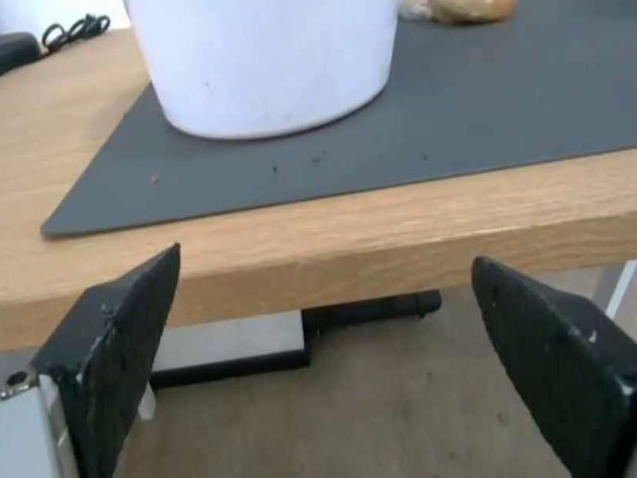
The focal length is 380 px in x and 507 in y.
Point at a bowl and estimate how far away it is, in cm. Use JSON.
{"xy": [264, 57], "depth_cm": 23.4}
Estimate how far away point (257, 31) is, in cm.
22.5
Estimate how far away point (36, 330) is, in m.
0.200
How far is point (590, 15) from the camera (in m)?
0.399
